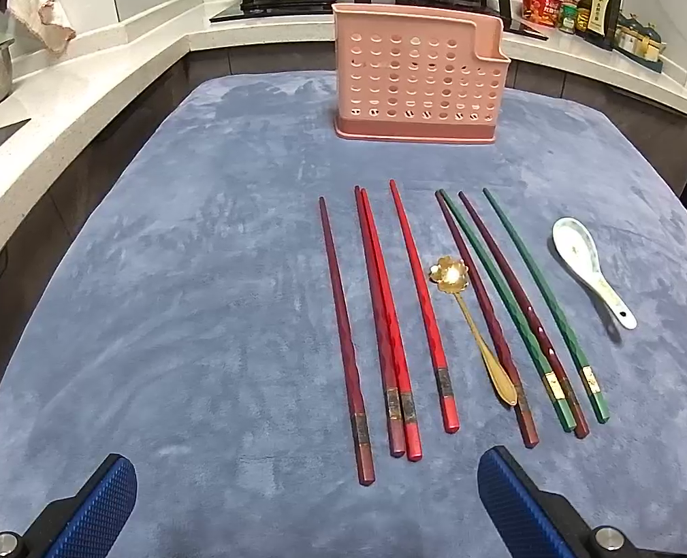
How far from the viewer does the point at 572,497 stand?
0.19m

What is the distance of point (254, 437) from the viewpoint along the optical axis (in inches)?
8.40

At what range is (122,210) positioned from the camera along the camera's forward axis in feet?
1.18

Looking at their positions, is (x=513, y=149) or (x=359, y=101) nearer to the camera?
(x=359, y=101)

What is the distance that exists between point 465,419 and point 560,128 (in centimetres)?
48.2

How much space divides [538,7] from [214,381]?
1.32 meters

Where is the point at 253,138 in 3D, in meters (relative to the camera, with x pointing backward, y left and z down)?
(-0.447, 0.097, -0.160)

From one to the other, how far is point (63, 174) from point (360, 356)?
0.40 m

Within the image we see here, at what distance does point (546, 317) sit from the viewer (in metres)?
0.28

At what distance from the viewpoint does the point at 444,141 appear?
44.5 cm

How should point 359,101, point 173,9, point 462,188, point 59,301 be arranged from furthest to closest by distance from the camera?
point 173,9 > point 359,101 > point 462,188 > point 59,301

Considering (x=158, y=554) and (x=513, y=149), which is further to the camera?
(x=513, y=149)

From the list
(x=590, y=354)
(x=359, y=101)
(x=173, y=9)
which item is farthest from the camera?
(x=173, y=9)

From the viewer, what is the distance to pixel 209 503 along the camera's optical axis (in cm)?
18.6

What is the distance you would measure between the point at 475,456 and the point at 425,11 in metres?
0.43

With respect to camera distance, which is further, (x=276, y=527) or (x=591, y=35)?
(x=591, y=35)

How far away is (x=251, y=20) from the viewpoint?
2.446 ft

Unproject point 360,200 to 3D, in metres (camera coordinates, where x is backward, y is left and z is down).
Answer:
(-0.356, -0.015, -0.068)

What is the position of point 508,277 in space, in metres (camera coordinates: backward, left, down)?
(-0.300, -0.124, -0.003)

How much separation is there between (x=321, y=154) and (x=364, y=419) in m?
0.29

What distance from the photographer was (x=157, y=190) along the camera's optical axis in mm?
378

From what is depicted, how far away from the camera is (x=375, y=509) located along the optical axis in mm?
188

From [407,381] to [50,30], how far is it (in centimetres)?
93.9
